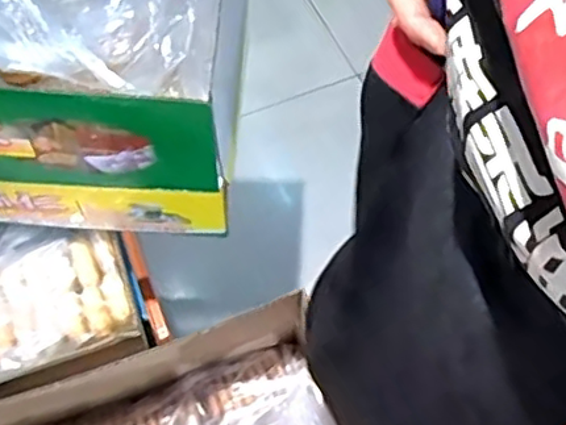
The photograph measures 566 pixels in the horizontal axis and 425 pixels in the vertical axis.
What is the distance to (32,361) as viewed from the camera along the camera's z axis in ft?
2.41

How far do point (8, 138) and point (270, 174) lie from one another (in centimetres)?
77.9

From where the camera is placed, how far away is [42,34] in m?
0.71

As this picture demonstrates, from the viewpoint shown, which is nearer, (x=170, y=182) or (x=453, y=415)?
(x=453, y=415)

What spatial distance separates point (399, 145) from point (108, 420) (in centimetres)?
56.6

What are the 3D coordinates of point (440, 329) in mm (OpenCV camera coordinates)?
(82, 61, 395)

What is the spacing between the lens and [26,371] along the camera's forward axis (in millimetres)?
739

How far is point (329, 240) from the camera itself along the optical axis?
4.710 feet

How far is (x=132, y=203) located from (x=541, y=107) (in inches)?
23.79

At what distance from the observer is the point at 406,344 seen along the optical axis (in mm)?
447

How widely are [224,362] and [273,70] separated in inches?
28.28

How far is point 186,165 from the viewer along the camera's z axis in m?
0.68

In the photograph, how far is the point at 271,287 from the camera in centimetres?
137.6

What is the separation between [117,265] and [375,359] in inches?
15.66

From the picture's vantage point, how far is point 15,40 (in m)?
0.72

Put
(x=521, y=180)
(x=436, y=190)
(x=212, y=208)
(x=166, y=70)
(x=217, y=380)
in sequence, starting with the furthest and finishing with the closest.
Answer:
(x=217, y=380)
(x=212, y=208)
(x=166, y=70)
(x=436, y=190)
(x=521, y=180)

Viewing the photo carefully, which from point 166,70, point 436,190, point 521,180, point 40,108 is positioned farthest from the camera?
point 166,70

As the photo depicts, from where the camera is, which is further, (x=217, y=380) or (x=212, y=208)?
(x=217, y=380)

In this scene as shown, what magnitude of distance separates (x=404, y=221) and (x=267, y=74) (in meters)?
1.04

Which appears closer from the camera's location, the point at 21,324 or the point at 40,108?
the point at 40,108

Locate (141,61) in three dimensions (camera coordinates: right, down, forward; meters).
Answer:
(-0.140, -0.150, 0.708)

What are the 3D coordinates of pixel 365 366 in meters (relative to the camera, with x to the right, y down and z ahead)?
(0.058, 0.108, 0.534)

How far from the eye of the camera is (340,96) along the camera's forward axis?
1.50 metres
